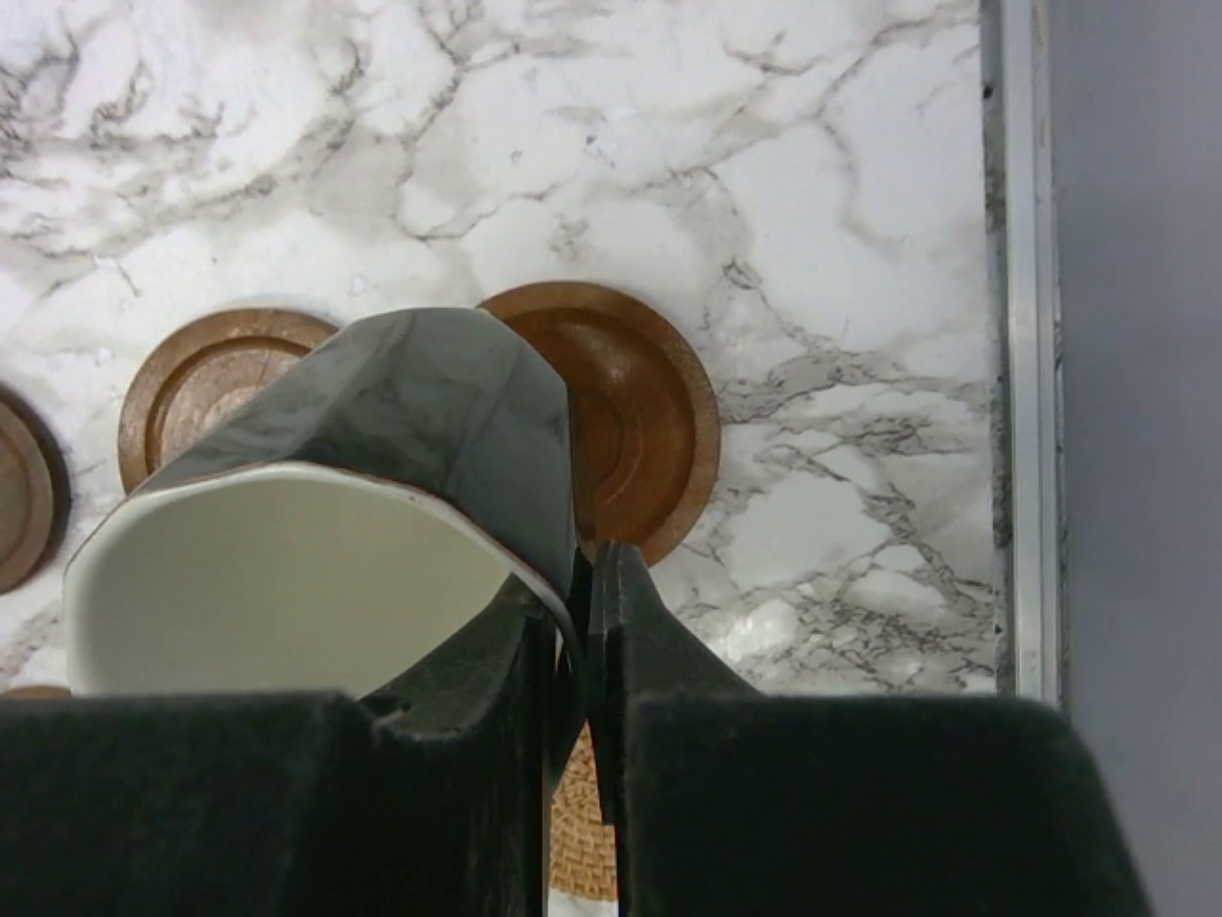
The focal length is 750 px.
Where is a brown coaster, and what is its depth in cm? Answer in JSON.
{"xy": [646, 428], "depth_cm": 26.7}
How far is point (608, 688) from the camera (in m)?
0.079
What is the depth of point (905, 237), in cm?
25.7
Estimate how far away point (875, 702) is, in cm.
3.4
